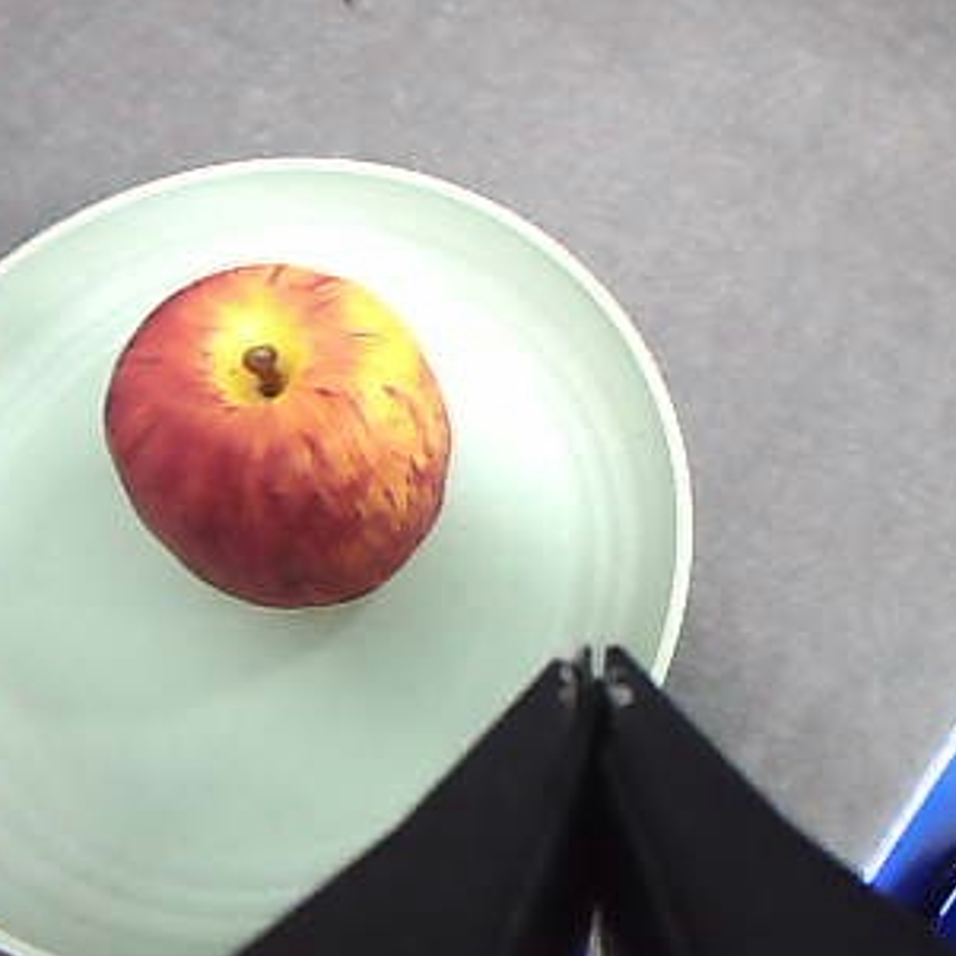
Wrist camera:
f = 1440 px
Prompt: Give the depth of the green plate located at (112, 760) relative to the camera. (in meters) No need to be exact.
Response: Around 0.33 m.

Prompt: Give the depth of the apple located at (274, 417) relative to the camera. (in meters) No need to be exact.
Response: Around 0.29 m.

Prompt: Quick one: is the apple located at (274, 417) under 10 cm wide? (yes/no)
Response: Yes.

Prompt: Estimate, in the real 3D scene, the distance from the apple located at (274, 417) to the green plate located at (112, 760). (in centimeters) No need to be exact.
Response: Around 10 cm.

